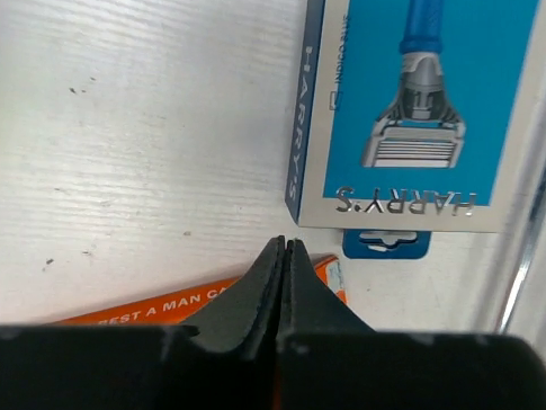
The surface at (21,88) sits 0.214 metres from the camera.
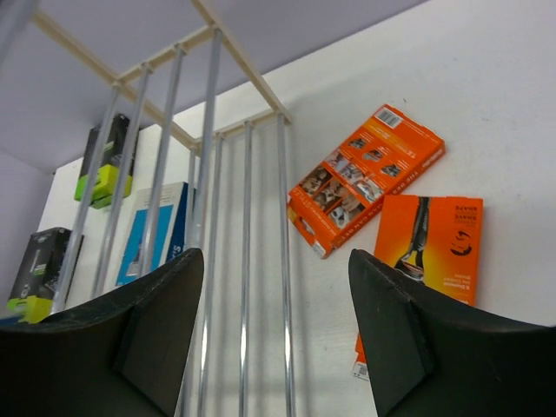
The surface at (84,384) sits 0.061 metres from the camera.
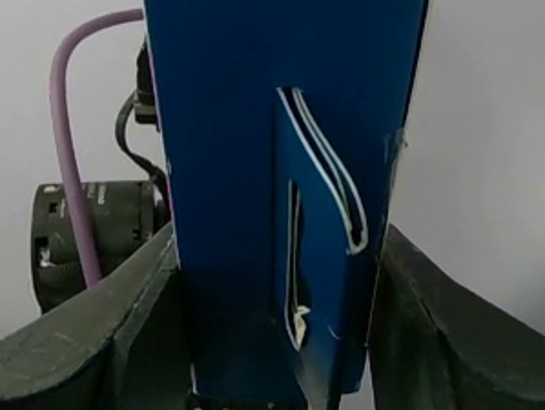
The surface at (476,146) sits 0.643 metres from the camera.
